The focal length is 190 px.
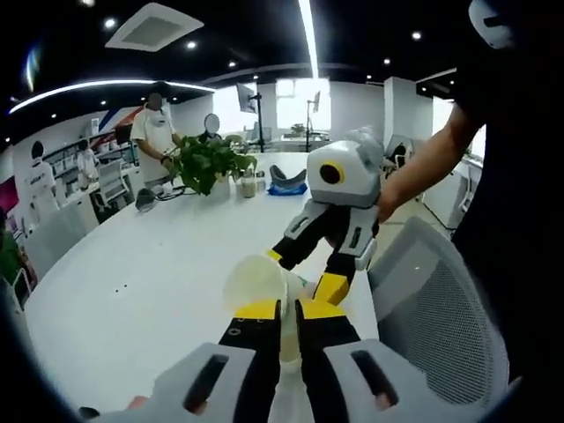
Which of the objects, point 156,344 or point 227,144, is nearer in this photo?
point 156,344

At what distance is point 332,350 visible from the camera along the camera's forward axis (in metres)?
0.05

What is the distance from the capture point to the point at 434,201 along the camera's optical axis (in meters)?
2.26

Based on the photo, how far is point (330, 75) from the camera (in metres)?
4.40

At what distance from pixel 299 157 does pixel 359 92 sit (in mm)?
4599

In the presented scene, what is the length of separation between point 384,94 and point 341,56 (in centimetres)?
179.6

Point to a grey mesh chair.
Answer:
[432,317]

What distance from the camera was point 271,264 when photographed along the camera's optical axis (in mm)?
128

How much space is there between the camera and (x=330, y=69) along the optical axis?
4.23 m

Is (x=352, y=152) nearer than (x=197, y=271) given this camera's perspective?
Yes

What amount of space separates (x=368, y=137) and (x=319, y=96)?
304.1 centimetres

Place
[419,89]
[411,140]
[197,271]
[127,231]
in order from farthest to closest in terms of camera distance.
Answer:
[419,89] → [411,140] → [127,231] → [197,271]

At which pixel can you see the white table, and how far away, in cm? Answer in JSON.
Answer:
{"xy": [132, 265], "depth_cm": 40.5}

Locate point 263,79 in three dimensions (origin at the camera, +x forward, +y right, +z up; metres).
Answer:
(4.753, -0.695, 4.095)

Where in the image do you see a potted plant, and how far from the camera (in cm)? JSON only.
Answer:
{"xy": [203, 159], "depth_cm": 65.4}

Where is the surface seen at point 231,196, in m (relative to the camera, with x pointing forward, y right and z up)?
(0.856, -0.259, 0.067)

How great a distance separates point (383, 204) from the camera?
0.23m

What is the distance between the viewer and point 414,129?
385.0 cm

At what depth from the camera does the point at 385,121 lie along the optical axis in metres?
4.40

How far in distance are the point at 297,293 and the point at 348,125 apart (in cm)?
571.7
